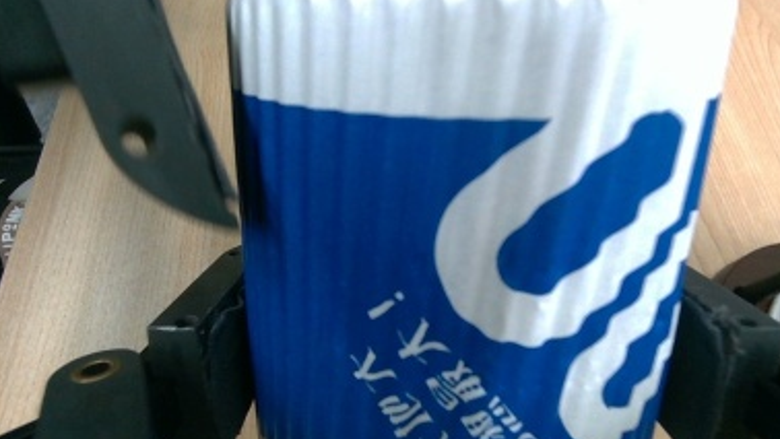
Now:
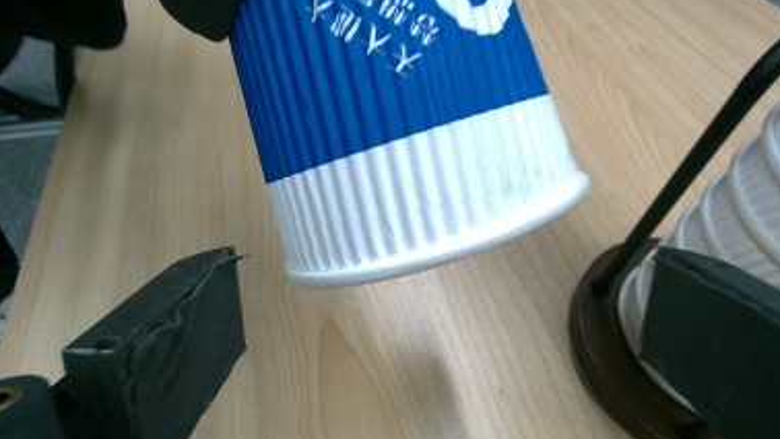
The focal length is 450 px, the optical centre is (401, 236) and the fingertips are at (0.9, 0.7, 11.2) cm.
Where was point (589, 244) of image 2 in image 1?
[724, 234]
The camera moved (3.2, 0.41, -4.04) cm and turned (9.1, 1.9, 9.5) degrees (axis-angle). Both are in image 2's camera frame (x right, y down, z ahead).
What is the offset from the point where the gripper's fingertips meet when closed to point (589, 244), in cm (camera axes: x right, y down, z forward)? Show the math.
In image 1: (724, 234)
Lens distortion: small
Without the rotation = (724, 234) rotated by (-9.1, -1.9, -9.5) degrees = (704, 254)
Disparity in x = 704 − 589 = 115 px
Pixels from centre = 704 − 401 = 303 px
Depth = (focal length × move right − pixels from centre × move ahead) / disparity = (450 × 3.2 − 303 × (-4.04)) / 115 = (1440 − (-1224.12)) / 115 = 2664.12 / 115 = 23.2 cm
Right of the camera = (x − centre x) × depth / focal length = (589 − 401) × 23.2 / 450 = 9.7 cm
Down from the camera = (y − centre y) × depth / focal length = (244 − 236) × 23.2 / 450 = 0.4 cm
From the fingertips = (right, down, depth) − fingertips = (9.7, 0.4, 23.2) − (0.9, 0.7, 11.2) = (8.8, -0.3, 12.0) cm
Between the fingers? no
